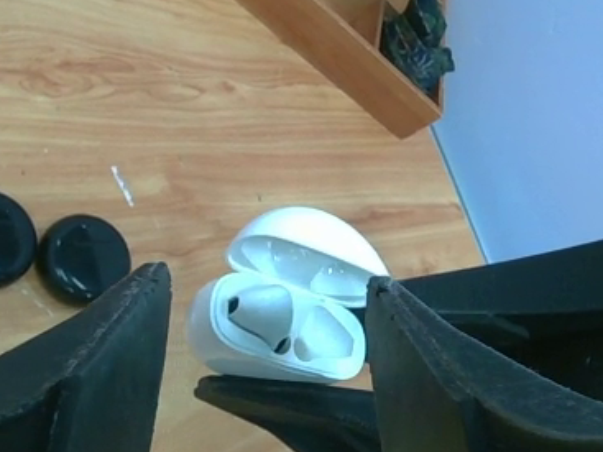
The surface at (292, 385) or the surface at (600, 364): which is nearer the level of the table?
the surface at (292, 385)
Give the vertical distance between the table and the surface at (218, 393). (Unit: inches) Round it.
6 inches
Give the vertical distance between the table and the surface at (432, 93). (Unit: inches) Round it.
2 inches
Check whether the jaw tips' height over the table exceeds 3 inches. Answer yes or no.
yes
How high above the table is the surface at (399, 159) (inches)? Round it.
0 inches
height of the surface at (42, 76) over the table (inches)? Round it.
0 inches
